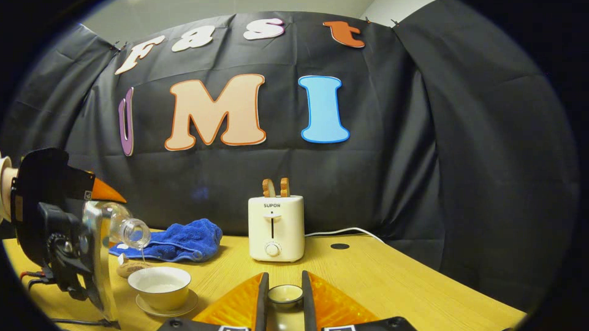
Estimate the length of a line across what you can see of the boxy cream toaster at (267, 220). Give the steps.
Physical span: about 13.0 cm
Edges: (248, 220), (303, 220)
Span in pixels = 303 - 248 = 55 px
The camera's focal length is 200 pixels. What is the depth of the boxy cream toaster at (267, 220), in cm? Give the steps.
Depth = focal length * physical span / span in pixels = 200 * 13.0 / 55 = 47.3 cm
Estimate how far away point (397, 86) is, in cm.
63.7
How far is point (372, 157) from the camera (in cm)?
65.5
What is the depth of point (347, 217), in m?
0.680
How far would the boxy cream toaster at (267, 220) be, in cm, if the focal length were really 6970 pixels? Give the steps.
Depth = focal length * physical span / span in pixels = 6970 * 13.0 / 55 = 1647.5 cm
